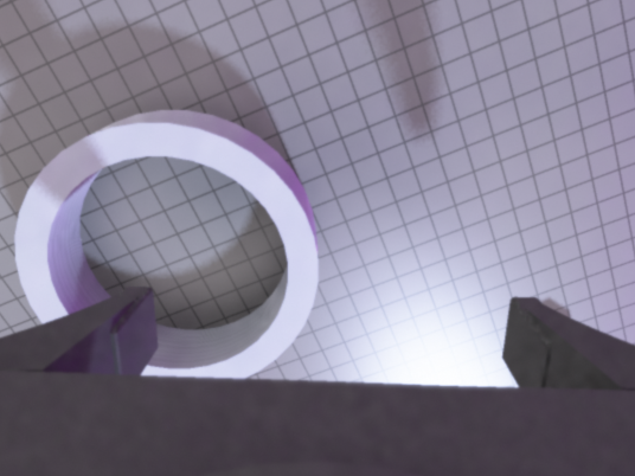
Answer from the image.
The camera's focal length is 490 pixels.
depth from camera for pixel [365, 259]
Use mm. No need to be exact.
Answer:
186 mm
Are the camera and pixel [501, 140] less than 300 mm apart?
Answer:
Yep
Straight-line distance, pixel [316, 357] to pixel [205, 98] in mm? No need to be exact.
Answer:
110 mm
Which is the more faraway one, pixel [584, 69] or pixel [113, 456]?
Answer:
Pixel [584, 69]
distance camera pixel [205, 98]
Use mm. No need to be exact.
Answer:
161 mm
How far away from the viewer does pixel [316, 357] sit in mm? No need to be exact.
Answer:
203 mm
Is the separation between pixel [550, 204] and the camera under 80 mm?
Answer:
Nope
